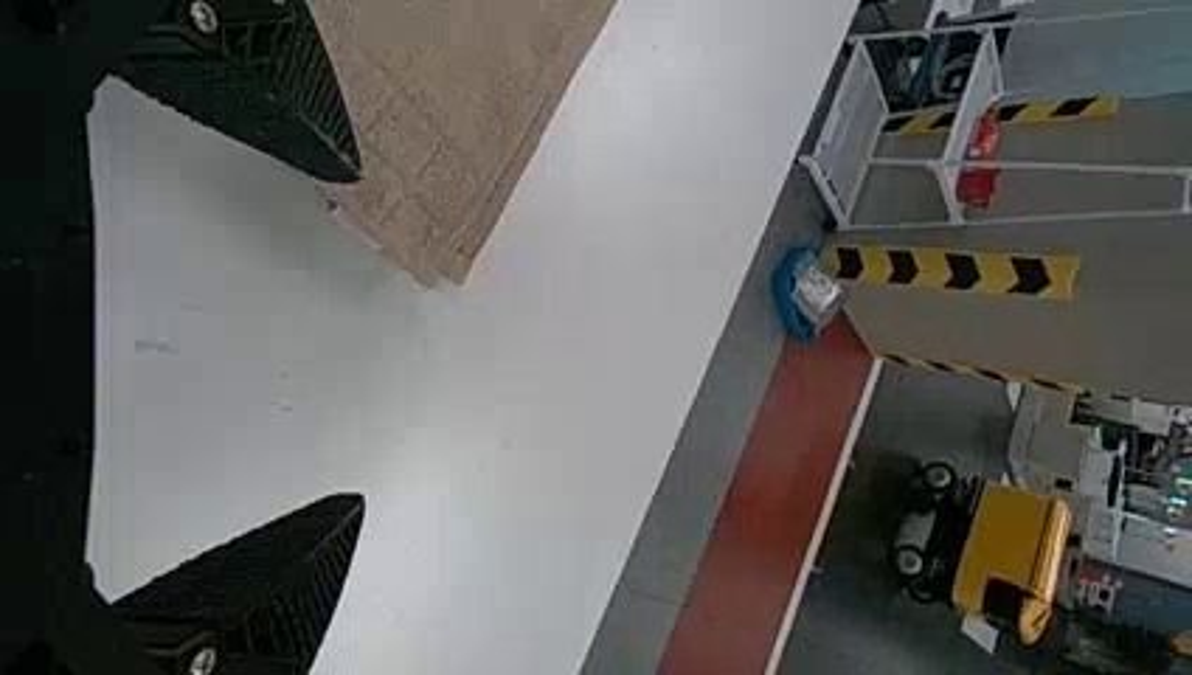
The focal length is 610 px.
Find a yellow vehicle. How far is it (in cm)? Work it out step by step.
Pixel: (982, 535)
Edge pixels: (962, 611), (1001, 485)
Size in the image = √((1001 - 962)² + (611 - 485)²) = 132 px
Actual size ≈ 72.3 cm
Depth = focal length · actual size / size in the image = 610 · 72.3 / 132 = 334.1 cm
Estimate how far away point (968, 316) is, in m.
2.149
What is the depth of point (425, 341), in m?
0.303
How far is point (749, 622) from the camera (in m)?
2.363
